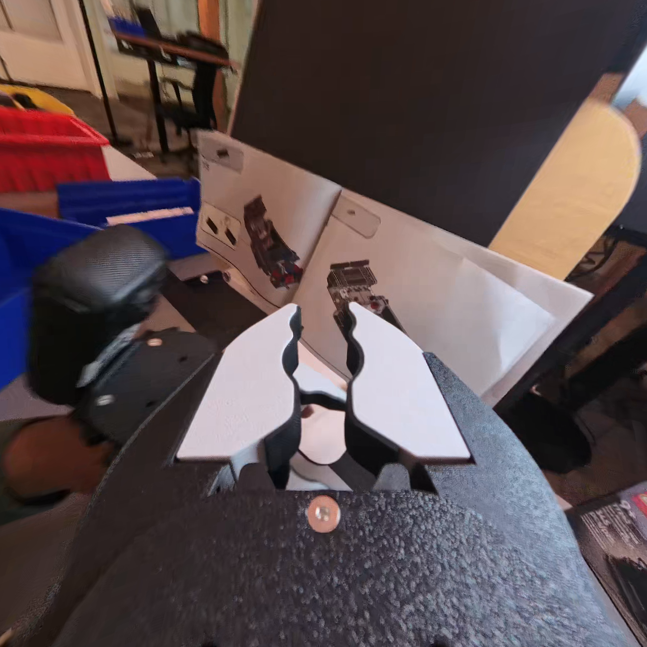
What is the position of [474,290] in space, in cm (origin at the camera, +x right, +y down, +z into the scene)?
(10.8, -2.4, 19.5)

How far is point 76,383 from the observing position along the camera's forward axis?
0.127m

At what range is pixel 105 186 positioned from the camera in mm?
586

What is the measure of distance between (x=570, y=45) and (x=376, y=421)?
0.237 metres

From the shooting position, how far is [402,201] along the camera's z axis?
21.0 cm

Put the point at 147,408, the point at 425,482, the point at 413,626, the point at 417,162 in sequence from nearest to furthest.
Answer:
the point at 413,626 → the point at 425,482 → the point at 147,408 → the point at 417,162

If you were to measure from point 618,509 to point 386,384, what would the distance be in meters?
0.373

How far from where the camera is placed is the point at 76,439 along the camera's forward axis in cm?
16.0

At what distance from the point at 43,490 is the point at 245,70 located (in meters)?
0.374

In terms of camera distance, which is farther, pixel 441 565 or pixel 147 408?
pixel 147 408

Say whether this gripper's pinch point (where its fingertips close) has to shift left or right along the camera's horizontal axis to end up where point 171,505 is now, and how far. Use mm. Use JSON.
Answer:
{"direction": "left", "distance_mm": 30}

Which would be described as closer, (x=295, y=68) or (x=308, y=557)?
(x=308, y=557)

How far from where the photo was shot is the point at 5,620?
20.2cm

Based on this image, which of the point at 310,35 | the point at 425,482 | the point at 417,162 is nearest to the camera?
the point at 425,482

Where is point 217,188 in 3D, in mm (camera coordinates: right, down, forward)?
(-114, -146, 293)

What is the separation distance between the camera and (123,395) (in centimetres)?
14.2

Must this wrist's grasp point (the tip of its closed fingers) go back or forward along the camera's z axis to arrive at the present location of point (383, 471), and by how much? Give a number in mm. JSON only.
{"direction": "back", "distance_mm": 85}

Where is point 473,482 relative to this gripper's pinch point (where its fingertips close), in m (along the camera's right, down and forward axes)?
(0.032, 0.042, -0.086)

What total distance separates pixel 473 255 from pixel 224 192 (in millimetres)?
248

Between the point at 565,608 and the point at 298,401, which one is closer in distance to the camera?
the point at 565,608

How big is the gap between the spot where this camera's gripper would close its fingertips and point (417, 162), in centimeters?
14.2

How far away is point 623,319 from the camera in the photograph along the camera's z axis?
221.5cm

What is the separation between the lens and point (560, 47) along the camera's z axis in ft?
0.510

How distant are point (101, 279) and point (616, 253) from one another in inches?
73.82

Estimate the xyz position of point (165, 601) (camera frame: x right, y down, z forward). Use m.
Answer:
(-0.023, 0.041, 0.040)

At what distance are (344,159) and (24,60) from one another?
6.744 metres

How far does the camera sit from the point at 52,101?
0.814 metres
